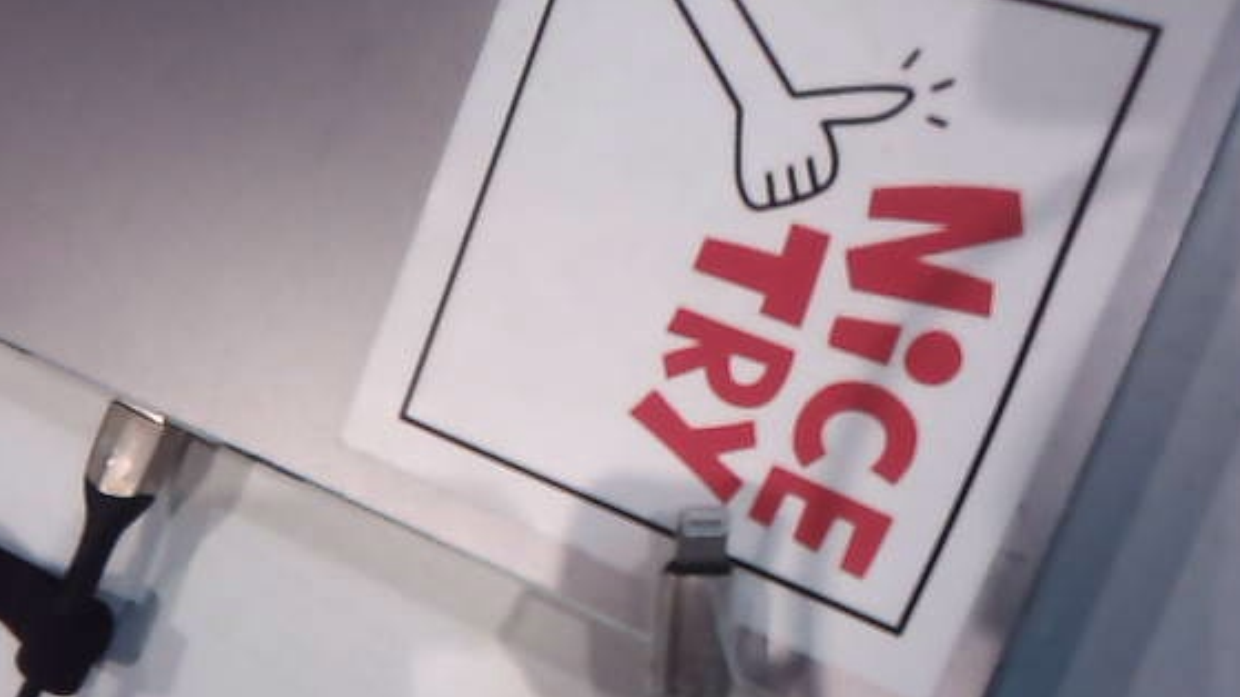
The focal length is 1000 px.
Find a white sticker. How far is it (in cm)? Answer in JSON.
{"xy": [808, 267], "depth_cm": 12.8}
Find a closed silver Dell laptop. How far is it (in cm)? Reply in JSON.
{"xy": [163, 178], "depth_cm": 16.7}
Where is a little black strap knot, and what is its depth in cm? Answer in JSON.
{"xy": [38, 602], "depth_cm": 19.2}
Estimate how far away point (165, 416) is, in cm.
16.5
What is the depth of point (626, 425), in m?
0.135
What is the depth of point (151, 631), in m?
0.187
